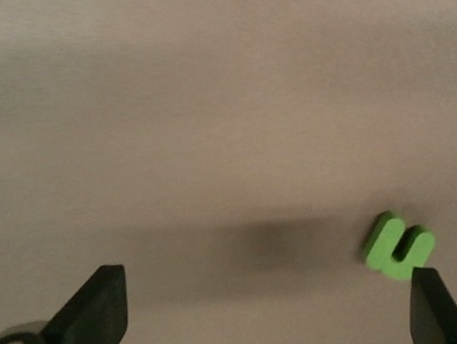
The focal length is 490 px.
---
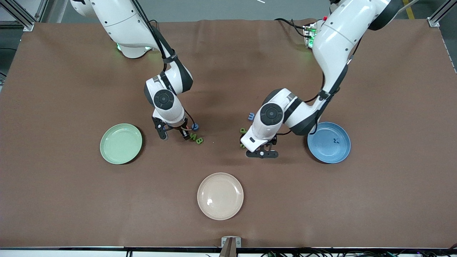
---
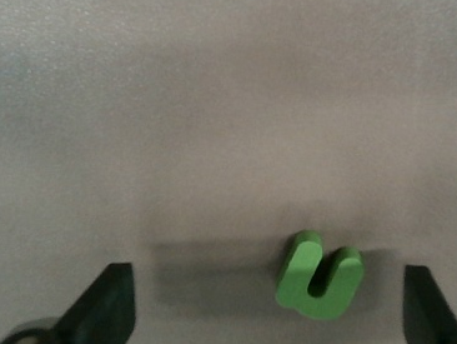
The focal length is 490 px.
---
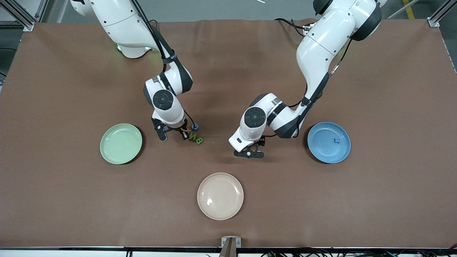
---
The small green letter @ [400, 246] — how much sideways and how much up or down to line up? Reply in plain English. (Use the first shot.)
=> The in-plane displacement between the gripper axis and the small green letter @ [400, 246] amounts to 0.053 m right and 0.002 m up.
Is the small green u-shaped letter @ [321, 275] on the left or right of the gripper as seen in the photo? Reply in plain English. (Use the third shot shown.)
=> The side of the gripper that the small green u-shaped letter @ [321, 275] is on is the right.
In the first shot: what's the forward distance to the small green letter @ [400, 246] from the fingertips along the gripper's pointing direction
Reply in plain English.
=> Along the gripper's pointing direction, the small green letter @ [400, 246] lies ahead of the fingertips by 0.041 m.
